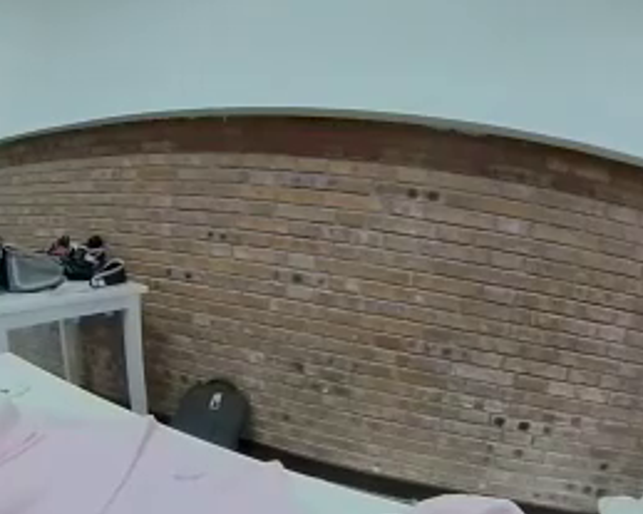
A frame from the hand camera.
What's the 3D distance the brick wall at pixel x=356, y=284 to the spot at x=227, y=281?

It comes to 0.54 m.

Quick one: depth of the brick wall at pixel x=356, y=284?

Roughly 1.35 m.

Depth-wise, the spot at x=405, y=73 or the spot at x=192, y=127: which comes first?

It looks like the spot at x=405, y=73 is nearer.

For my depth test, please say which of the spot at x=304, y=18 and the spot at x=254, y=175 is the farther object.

Looks like the spot at x=254, y=175.

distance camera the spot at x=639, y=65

The depth is 0.87 m.

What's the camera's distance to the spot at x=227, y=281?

It's 1.55 m away.

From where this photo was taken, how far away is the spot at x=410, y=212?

The depth is 1.27 m.

